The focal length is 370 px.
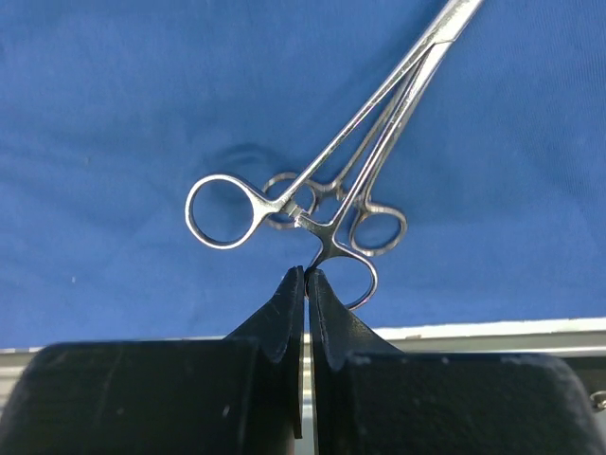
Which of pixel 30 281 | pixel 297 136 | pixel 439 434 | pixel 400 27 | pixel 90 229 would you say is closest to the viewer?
pixel 439 434

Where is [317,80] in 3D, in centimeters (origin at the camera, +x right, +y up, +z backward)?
(0.2, 4.9, -12.0)

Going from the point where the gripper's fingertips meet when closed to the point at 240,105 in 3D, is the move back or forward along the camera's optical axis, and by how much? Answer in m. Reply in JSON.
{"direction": "back", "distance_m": 0.024}

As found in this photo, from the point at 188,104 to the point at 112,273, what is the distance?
10.5 cm

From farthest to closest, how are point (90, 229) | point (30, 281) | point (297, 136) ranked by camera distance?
1. point (30, 281)
2. point (90, 229)
3. point (297, 136)

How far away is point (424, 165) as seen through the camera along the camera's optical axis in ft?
0.46

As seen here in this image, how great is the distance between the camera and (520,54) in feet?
0.37

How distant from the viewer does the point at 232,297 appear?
19.5cm

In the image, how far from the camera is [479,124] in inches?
5.10

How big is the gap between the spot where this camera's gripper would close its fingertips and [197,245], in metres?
0.06

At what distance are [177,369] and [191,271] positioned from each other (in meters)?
0.16

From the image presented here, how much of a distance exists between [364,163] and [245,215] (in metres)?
0.05

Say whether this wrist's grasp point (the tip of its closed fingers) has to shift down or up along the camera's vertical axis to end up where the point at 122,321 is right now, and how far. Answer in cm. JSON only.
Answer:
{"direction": "down", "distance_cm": 3.3}

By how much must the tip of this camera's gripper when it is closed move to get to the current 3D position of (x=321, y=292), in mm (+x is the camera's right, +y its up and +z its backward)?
(5, 0, 34)

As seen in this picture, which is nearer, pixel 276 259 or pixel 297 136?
pixel 297 136

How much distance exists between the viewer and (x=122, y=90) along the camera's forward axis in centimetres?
12.2

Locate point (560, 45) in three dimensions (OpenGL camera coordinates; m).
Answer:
(0.076, 0.057, -0.112)

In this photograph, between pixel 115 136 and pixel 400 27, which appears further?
pixel 115 136

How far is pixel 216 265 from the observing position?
17.9 centimetres

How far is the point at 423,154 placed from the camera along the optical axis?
0.452 feet

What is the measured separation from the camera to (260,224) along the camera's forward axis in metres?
0.15

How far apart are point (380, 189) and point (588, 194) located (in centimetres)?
8.5

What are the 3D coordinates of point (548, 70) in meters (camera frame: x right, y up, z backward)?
(0.076, 0.052, -0.117)

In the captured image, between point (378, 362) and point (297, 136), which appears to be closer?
point (378, 362)

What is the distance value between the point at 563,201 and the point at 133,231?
184mm

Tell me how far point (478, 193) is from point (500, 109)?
36mm

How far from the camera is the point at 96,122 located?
13.0cm
